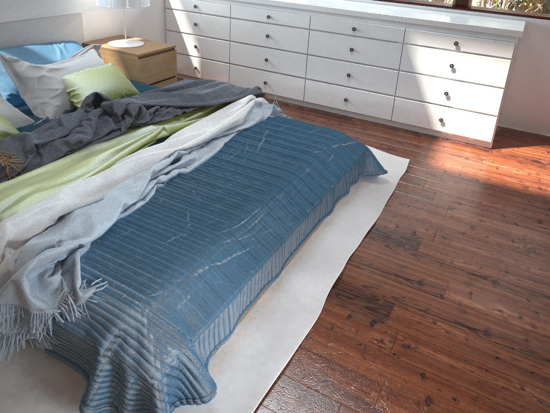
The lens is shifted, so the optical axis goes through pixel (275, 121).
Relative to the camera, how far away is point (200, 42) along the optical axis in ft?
14.6

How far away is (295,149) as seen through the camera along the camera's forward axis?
2569mm

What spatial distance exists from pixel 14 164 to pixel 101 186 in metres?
0.44

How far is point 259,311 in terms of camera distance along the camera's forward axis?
1849 mm

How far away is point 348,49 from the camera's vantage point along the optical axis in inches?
148

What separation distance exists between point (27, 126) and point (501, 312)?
2571mm

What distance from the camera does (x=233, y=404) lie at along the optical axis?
4.81ft

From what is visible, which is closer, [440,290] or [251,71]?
[440,290]

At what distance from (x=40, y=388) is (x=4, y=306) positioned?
288mm

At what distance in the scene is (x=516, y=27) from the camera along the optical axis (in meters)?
3.28

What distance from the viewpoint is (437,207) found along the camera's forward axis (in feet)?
8.73

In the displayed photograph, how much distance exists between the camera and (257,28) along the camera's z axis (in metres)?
4.10

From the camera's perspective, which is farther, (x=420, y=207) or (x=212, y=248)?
(x=420, y=207)

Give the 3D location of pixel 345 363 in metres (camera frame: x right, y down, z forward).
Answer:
(0.25, 0.85, 1.65)

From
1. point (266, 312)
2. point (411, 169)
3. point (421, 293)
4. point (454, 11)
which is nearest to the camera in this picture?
point (266, 312)

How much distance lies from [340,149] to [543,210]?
1.22 meters

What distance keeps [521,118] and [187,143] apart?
9.47 feet

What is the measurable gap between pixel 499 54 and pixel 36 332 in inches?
123

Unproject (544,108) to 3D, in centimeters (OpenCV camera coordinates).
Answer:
(216, -10, 375)

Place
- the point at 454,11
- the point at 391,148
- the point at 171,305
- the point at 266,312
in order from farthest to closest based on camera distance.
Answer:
the point at 454,11 → the point at 391,148 → the point at 266,312 → the point at 171,305

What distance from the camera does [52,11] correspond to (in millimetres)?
3476

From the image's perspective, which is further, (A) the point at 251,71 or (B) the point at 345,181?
(A) the point at 251,71

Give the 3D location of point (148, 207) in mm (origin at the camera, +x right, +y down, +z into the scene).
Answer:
(-528, 359, 1958)
